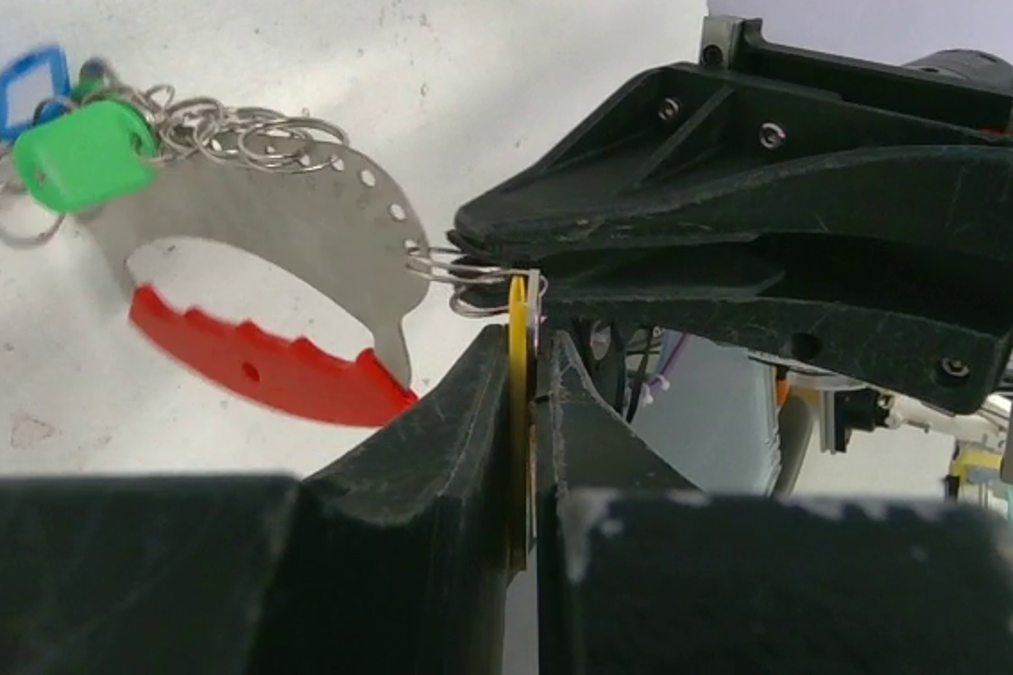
Q1. If one sentence says the green tag at pixel [83, 154] is not left of centre and another says the green tag at pixel [83, 154] is not right of centre, which sentence is correct, the second or the first?
A1. the second

Q2. If the green tag at pixel [83, 154] is the target, which direction of camera turn would worsen the aim, left or right?
A2. right

